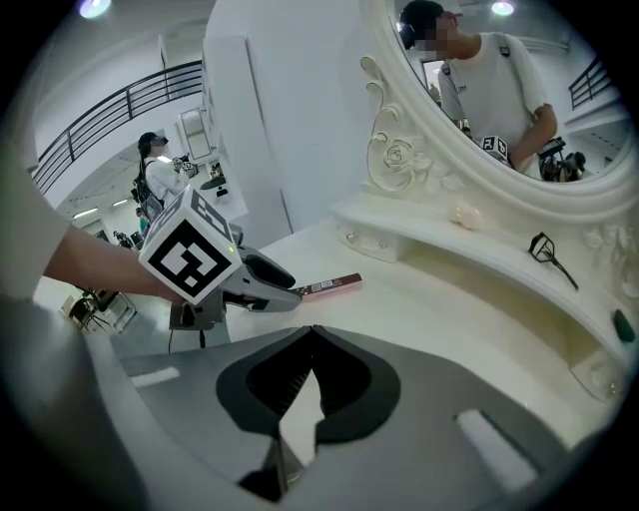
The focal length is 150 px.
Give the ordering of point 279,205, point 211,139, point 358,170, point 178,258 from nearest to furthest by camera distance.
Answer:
point 178,258, point 358,170, point 279,205, point 211,139

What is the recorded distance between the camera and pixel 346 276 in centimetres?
24.6

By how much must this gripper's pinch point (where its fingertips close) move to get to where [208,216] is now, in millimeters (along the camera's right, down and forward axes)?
(-85, -84, 5)

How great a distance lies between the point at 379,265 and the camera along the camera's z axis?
281 mm

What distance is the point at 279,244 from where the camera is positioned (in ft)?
1.42

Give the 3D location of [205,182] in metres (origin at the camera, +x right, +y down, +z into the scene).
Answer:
(-1.725, -1.086, 1.909)

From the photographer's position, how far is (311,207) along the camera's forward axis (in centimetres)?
72.7

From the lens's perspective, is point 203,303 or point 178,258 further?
point 203,303

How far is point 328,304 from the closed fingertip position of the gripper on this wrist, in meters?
0.13

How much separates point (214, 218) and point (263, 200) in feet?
2.84

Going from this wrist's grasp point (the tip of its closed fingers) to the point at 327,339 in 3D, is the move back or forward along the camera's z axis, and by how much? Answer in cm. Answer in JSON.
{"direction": "back", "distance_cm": 2.4}

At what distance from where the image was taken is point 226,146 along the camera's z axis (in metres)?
0.65

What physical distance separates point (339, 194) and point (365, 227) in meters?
0.29

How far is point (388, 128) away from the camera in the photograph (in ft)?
0.79

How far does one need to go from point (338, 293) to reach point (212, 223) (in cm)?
20.4

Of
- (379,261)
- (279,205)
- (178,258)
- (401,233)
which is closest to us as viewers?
(178,258)

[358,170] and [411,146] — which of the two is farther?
[358,170]

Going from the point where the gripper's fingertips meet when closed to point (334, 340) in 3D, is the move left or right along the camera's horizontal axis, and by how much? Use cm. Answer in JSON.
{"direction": "right", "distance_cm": 1.8}

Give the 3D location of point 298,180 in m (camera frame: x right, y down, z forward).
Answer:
(-0.091, -0.360, 0.711)

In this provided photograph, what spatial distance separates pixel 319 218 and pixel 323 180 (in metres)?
0.20

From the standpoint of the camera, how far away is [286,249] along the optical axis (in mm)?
401

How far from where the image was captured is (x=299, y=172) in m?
0.67

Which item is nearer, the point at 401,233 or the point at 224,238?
the point at 224,238

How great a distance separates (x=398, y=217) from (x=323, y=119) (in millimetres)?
424

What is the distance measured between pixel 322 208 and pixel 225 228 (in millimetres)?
550

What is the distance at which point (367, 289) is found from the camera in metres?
0.24

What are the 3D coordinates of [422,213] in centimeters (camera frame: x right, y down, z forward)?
(19.8, -7.2, 24.1)
